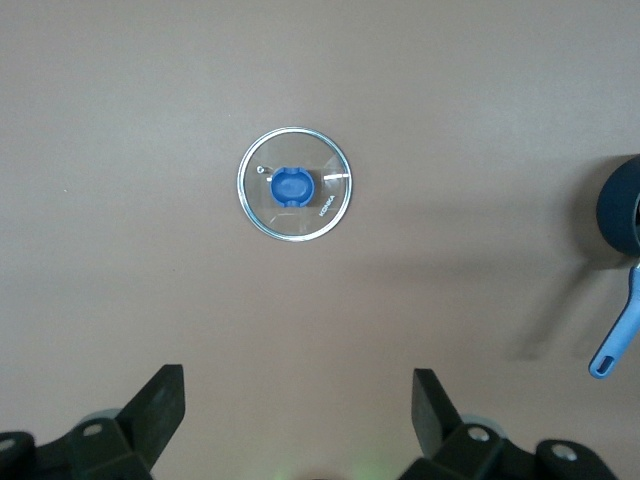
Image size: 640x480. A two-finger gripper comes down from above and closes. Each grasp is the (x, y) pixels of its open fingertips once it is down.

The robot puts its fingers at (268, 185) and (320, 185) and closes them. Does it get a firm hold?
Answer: Yes

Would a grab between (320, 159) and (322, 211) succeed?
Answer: No

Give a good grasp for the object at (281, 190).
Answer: [[281, 161], [306, 211]]

